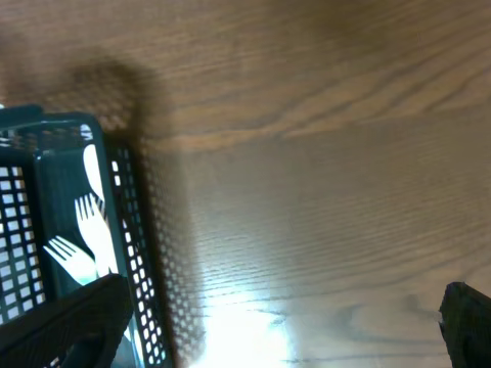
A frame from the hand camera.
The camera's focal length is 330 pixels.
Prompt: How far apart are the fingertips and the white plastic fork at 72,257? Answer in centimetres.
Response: roughly 30.7 cm

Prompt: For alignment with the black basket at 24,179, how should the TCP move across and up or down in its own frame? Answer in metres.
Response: Go 0.249 m left and 0.056 m down.

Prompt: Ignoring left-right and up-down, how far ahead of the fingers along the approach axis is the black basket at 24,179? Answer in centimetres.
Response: 21.3 cm ahead.

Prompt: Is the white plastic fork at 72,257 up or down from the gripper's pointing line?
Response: Shift down.

